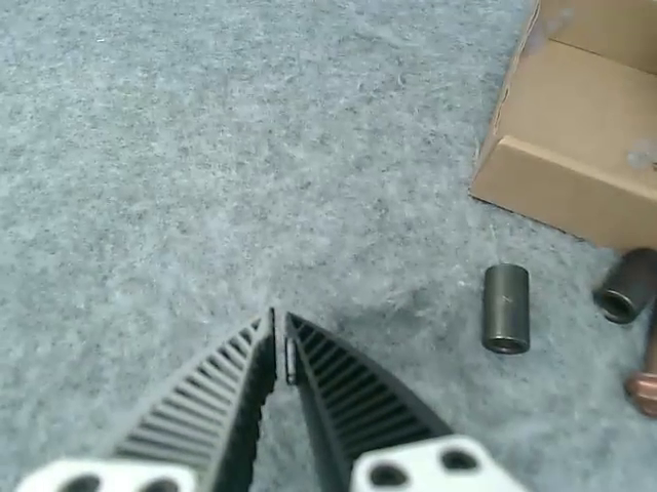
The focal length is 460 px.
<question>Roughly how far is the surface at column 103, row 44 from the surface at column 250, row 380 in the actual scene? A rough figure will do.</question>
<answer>About 10 inches</answer>
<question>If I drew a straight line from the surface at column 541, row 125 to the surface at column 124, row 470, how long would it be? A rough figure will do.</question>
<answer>About 11 inches</answer>
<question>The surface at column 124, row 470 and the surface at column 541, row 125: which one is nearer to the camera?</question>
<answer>The surface at column 124, row 470</answer>
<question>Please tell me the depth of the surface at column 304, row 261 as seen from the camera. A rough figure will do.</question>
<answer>About 8 inches</answer>
